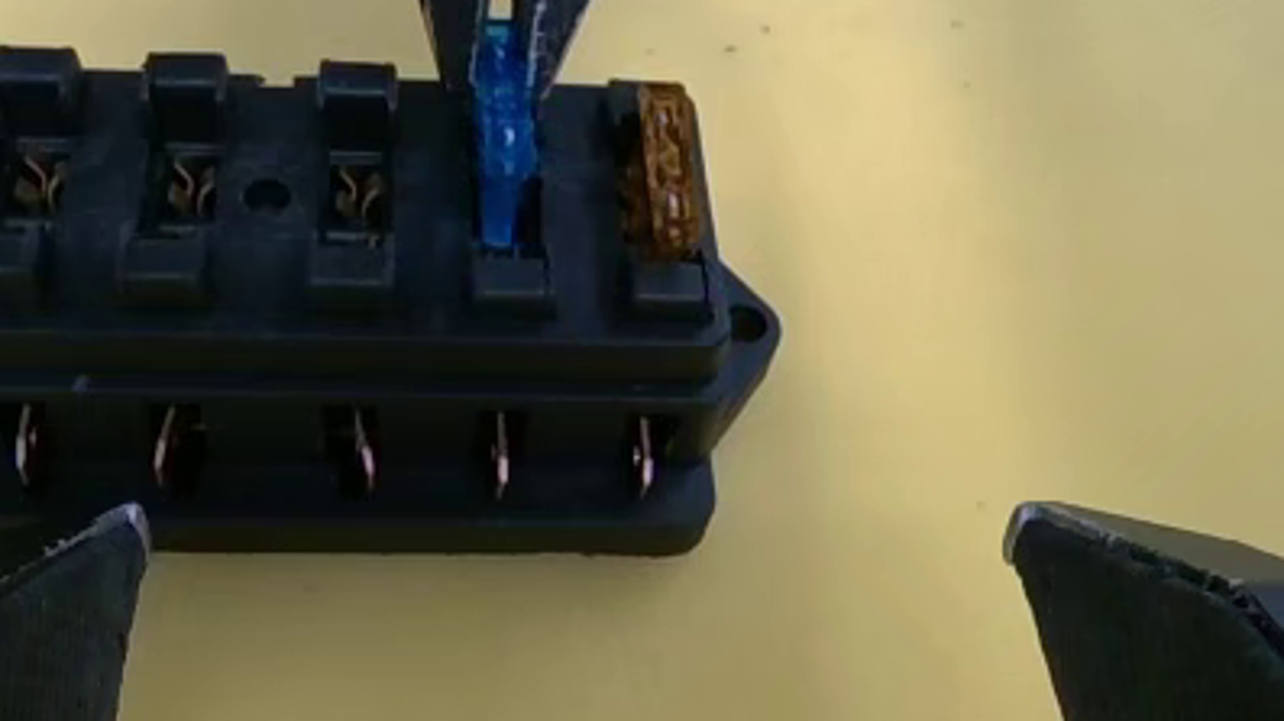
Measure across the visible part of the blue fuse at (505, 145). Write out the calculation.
Actual size: about 2.2 cm
Endpoints: (499, 20), (510, 249)
Size in pixels = sqrt((510 - 499)^2 + (249 - 20)^2) = 229 px
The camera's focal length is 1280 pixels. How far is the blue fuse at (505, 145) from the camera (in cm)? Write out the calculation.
Depth = focal length * actual size / size in pixels = 1280 * 2.2 / 229 = 12.3 cm
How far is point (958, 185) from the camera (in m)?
0.174
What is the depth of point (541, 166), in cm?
13.3
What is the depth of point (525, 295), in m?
0.123
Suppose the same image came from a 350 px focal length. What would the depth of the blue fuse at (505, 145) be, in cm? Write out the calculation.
Depth = focal length * actual size / size in pixels = 350 * 2.2 / 229 = 3.4 cm
